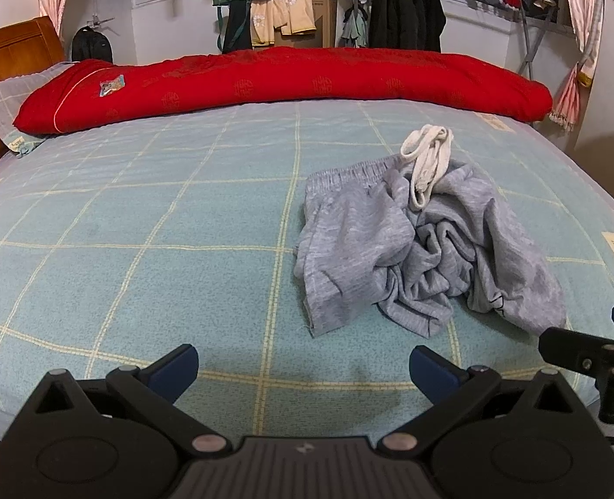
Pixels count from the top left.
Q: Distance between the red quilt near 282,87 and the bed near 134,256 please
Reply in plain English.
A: The direct distance between the red quilt near 282,87 and the bed near 134,256 works out to 0.605 m.
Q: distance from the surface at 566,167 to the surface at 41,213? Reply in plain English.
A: The actual distance between the surface at 566,167 and the surface at 41,213 is close to 1.078 m.
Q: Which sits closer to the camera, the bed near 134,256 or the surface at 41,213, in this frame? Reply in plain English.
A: Comparing the bed near 134,256 and the surface at 41,213, the smaller distance from the camera belongs to the bed near 134,256.
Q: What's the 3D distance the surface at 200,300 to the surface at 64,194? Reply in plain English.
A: The 3D distance between the surface at 200,300 and the surface at 64,194 comes to 0.396 m.
